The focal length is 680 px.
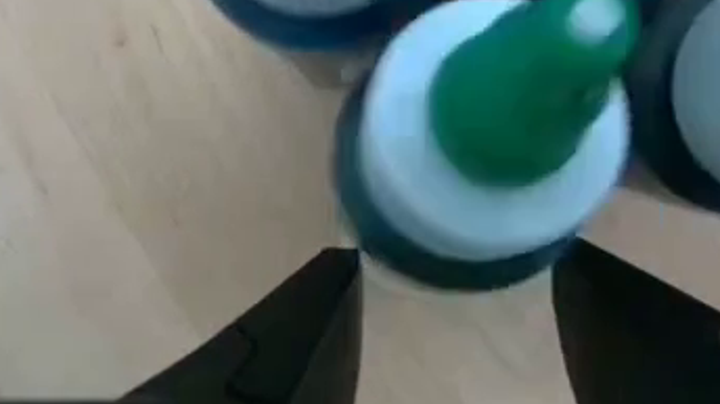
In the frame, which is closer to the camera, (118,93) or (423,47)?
(423,47)

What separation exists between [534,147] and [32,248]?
0.483ft

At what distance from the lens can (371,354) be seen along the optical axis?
17.3 centimetres

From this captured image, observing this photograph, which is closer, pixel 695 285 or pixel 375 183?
pixel 375 183

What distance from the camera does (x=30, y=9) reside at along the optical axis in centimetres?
16.7

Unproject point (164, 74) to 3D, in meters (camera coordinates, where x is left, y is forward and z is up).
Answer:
(0.049, 0.168, 0.032)

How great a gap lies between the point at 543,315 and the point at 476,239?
0.11 m

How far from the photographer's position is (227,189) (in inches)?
6.70

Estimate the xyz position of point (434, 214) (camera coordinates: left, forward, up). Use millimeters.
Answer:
(-8, 71, -1)

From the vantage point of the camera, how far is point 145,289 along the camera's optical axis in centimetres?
17.3

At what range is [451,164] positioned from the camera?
7.0 cm

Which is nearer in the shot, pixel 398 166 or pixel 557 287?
pixel 398 166

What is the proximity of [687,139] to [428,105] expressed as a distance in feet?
0.11

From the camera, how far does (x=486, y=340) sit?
0.17 metres

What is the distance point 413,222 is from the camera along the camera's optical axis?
0.243 feet

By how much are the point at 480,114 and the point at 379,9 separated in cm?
2.6

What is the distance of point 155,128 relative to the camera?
169 mm
